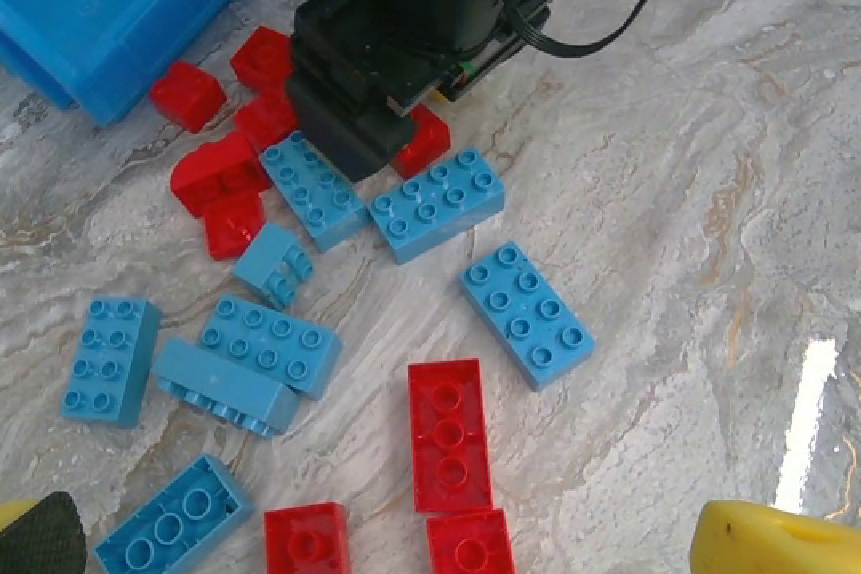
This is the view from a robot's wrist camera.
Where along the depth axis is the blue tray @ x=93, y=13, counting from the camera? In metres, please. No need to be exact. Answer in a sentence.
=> Seen from the camera, the blue tray @ x=93, y=13 lies at a depth of 0.44 m.
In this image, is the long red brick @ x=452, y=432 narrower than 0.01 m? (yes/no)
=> no
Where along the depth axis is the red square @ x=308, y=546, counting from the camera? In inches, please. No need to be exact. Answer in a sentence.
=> In camera coordinates, the red square @ x=308, y=546 has a depth of 10 in.
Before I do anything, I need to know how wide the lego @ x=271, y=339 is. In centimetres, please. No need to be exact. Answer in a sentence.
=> From the image, the width of the lego @ x=271, y=339 is estimated at 3 cm.
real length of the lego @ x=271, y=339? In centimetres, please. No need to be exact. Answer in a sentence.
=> End to end, the lego @ x=271, y=339 spans about 7 cm.
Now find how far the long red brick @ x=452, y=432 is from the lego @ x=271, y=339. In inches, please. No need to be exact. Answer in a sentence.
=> The direct distance between the lego @ x=271, y=339 and the long red brick @ x=452, y=432 works out to 4 in.
